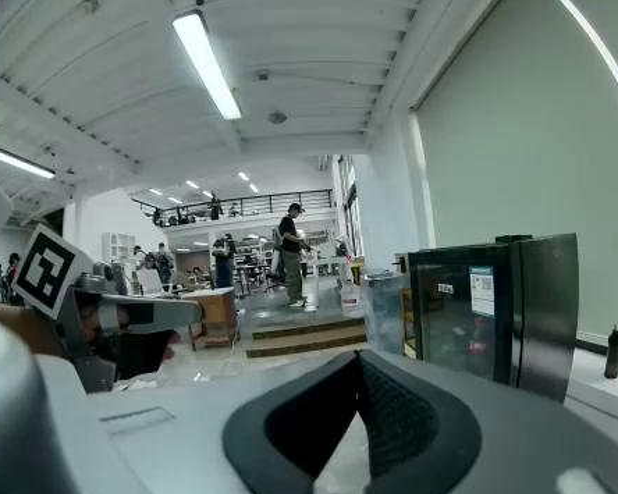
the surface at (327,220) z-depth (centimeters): 488.6
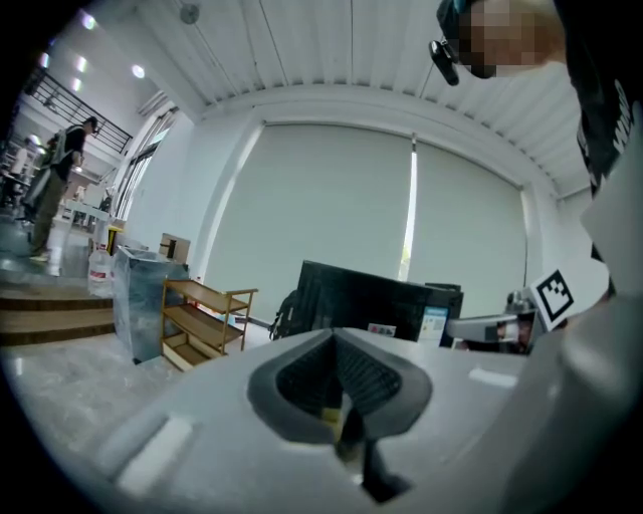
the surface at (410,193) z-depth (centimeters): 135.2
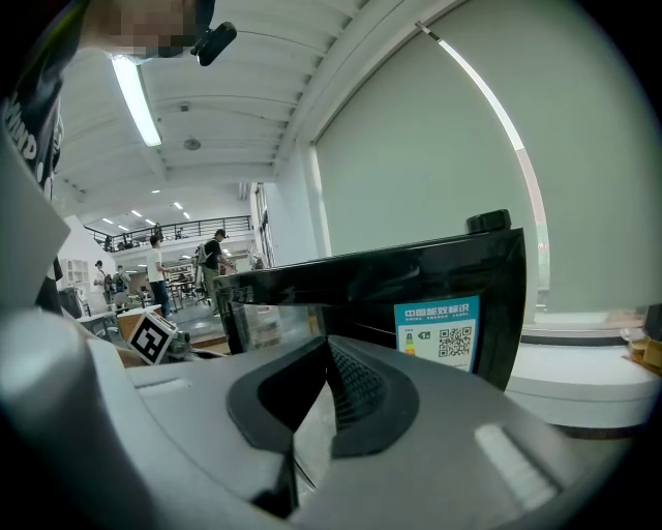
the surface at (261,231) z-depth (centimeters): 407.9
